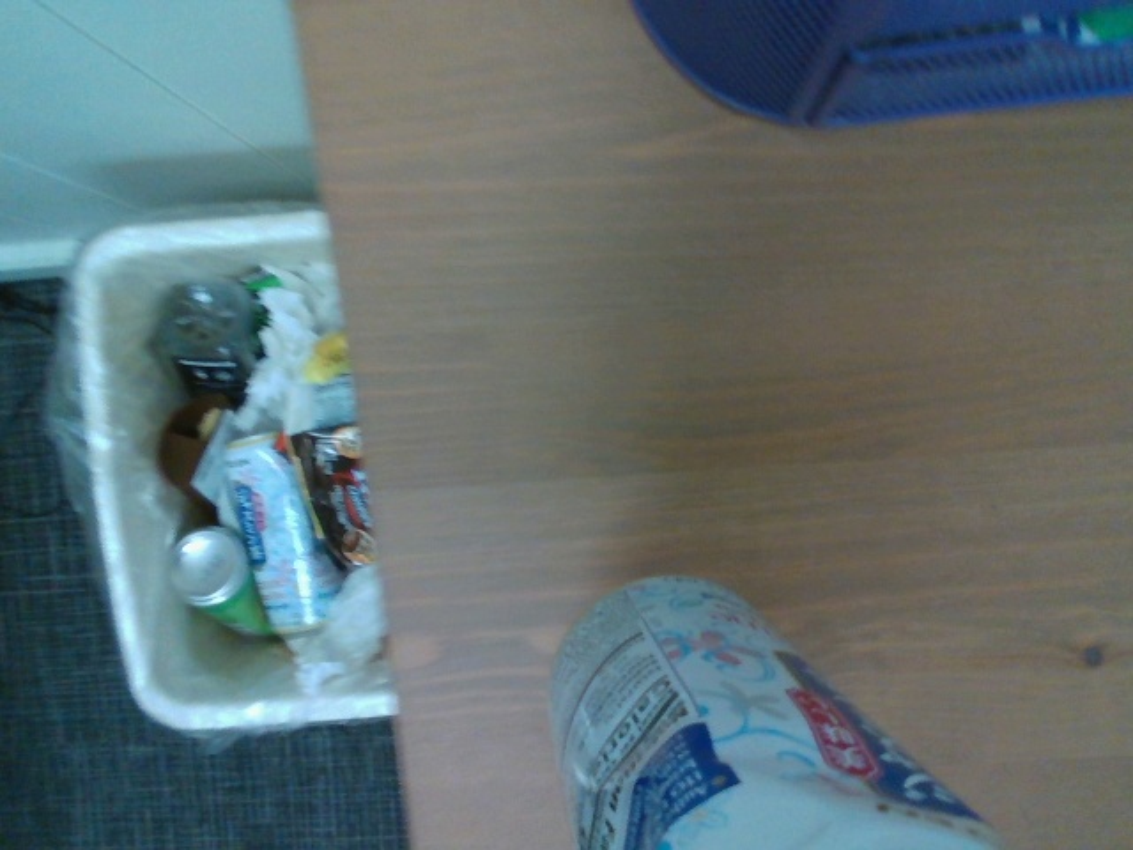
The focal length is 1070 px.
Determine the length of the can at (215, 583). Tell me briefly.
Around 7.5 cm, longest side.

